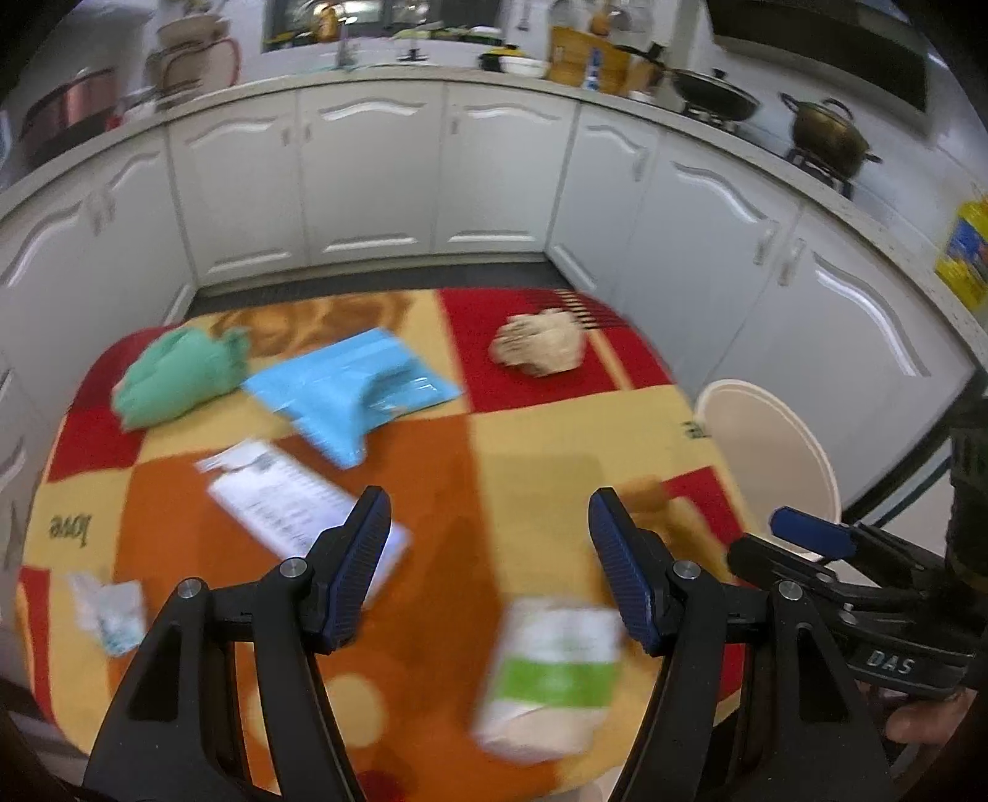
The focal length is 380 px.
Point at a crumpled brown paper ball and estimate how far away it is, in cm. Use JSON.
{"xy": [541, 343], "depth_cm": 26.4}
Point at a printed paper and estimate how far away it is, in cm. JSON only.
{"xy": [297, 500], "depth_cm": 17.4}
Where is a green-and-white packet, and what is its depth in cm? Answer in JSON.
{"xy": [550, 673], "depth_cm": 13.5}
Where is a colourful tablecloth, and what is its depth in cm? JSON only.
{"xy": [525, 432], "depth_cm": 25.0}
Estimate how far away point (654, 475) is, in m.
0.240
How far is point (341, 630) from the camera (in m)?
0.068
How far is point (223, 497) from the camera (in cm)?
16.7
